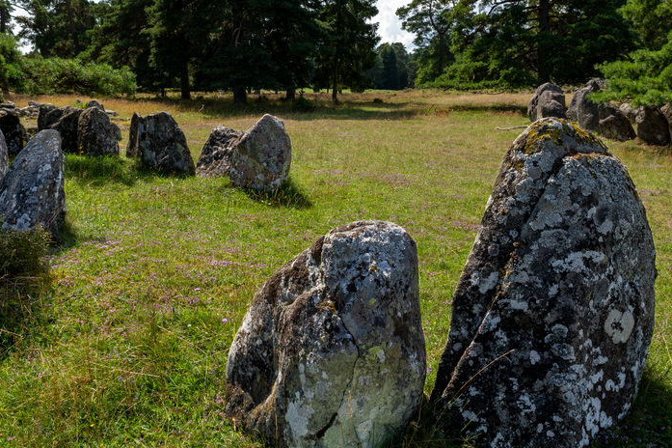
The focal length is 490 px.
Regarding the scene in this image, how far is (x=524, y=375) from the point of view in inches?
149

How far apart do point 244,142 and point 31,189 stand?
4.89 meters

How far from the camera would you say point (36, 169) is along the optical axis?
24.3 ft

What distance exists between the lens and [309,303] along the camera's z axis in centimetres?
348

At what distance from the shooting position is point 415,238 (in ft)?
29.7

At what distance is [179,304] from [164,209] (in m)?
4.27

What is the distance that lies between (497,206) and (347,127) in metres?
23.1

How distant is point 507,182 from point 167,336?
11.6 feet

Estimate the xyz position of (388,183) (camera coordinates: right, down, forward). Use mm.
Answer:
(1401, -1113, 13415)

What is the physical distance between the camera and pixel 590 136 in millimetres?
4215

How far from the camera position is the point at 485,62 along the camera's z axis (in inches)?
1423

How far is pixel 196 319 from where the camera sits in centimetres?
538

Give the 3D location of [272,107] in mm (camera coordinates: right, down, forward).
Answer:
(-4827, -8779, 36107)

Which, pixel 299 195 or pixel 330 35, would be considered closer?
pixel 299 195

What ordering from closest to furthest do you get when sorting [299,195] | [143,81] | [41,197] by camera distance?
[41,197] → [299,195] → [143,81]

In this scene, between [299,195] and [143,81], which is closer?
[299,195]

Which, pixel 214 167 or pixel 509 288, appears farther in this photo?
pixel 214 167

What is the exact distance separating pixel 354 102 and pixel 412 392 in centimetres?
4421

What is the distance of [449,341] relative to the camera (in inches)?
161

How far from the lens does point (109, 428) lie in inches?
155

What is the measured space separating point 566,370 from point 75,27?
61606mm

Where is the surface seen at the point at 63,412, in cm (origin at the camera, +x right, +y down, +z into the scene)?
(-228, 157, 402)

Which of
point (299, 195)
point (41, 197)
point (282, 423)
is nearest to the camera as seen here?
point (282, 423)
